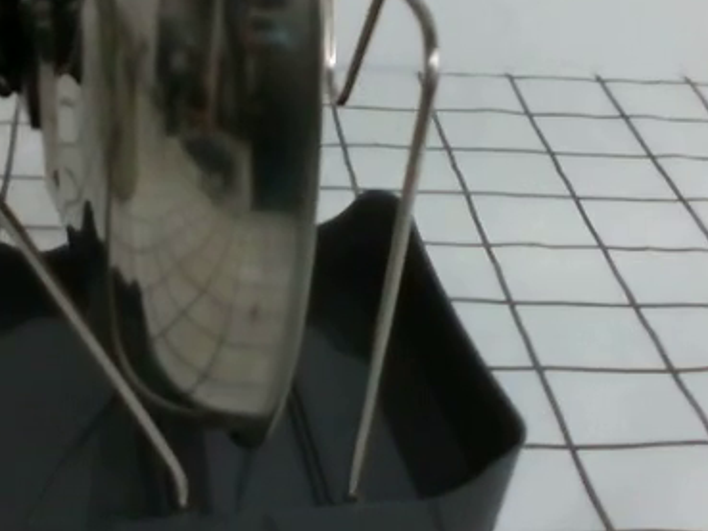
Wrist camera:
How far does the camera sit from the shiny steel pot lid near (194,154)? approx. 224 mm
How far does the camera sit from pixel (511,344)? approx. 450 mm
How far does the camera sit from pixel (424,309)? approx. 418 mm
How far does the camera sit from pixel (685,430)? approx. 422 mm
